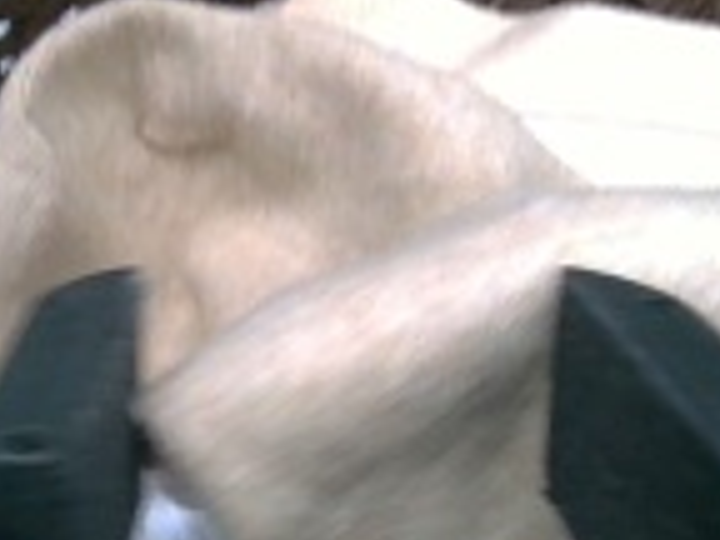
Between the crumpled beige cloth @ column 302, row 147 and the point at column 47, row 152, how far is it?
~3.8cm
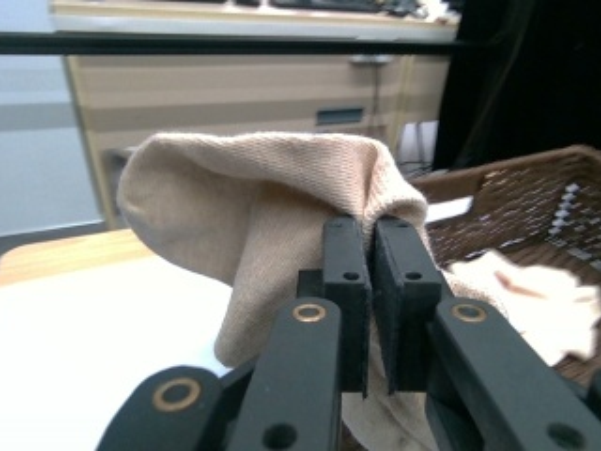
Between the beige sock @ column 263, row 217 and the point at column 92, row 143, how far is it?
~139.5cm
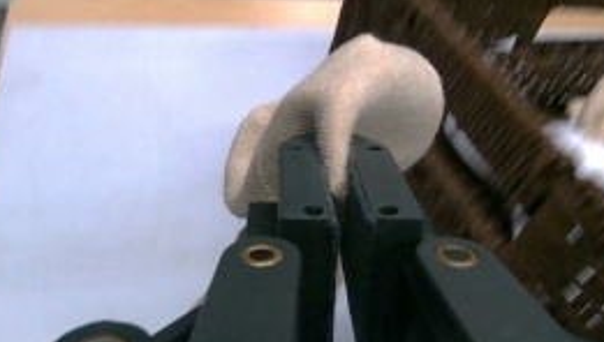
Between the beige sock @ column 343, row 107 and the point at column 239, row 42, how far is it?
~31.1cm
